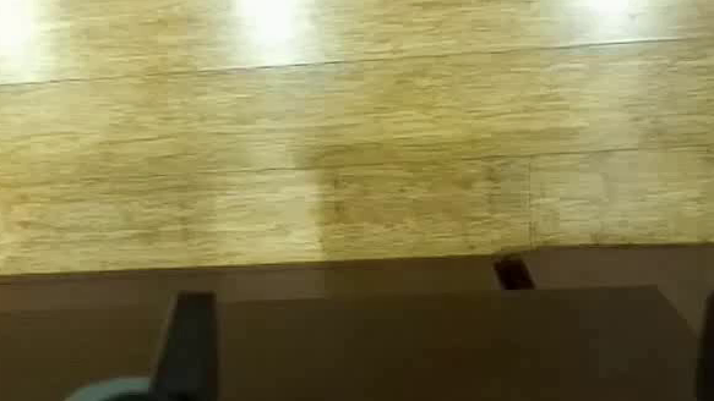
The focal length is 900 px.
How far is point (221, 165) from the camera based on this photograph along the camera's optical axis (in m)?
1.21

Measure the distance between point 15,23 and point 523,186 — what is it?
0.70m

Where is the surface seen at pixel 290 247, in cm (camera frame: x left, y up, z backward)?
(9.3, -6.6, -124.2)

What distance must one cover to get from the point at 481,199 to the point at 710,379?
1.05 metres

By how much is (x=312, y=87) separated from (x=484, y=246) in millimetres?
317

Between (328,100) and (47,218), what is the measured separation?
432 millimetres

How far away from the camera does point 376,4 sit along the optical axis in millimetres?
1147

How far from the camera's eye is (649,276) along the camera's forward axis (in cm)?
113.0

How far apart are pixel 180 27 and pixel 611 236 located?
632 millimetres

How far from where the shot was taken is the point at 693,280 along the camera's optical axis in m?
1.10

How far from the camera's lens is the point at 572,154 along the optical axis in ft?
3.92

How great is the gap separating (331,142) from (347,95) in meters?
0.07

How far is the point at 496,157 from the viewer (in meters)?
1.20

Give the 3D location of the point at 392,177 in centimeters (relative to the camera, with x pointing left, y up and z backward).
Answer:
(-4.6, 3.0, -121.0)

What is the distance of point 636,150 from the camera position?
3.910 ft

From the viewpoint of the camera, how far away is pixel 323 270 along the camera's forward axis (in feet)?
4.02

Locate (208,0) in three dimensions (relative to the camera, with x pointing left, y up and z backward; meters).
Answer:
(0.191, 0.257, -1.151)

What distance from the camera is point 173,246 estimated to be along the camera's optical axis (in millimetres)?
1247
